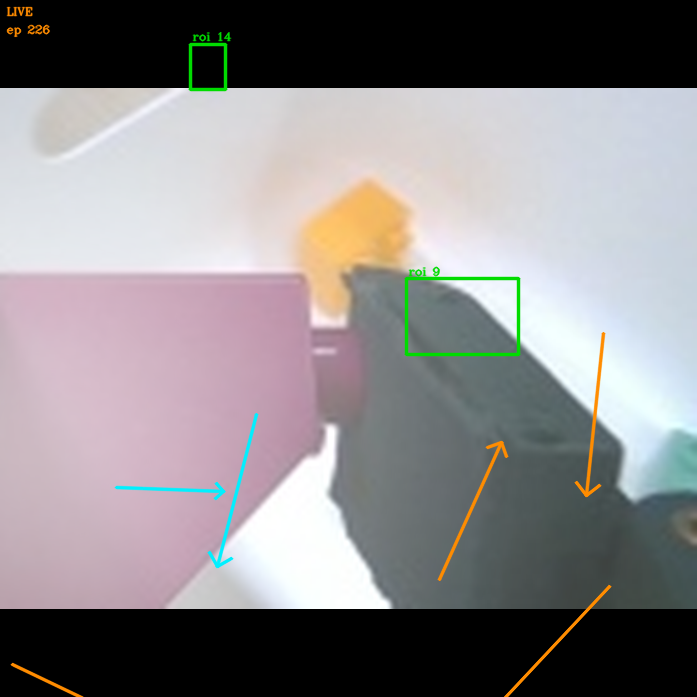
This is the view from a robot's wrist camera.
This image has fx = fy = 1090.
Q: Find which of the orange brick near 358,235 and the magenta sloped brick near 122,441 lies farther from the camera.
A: orange brick
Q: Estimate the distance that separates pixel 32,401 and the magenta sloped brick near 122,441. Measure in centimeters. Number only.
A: 0.8
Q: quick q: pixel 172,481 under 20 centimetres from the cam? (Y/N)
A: Y
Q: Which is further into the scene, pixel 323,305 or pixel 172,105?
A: pixel 323,305
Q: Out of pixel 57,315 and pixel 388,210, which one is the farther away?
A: pixel 388,210
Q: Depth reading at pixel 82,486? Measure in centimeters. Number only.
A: 9.1
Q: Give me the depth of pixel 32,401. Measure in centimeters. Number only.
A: 9.1
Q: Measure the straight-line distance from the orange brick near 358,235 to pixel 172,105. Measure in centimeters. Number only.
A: 7.4
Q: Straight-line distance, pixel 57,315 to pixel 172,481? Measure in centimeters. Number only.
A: 1.7
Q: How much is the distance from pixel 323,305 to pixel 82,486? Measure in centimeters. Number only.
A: 26.7
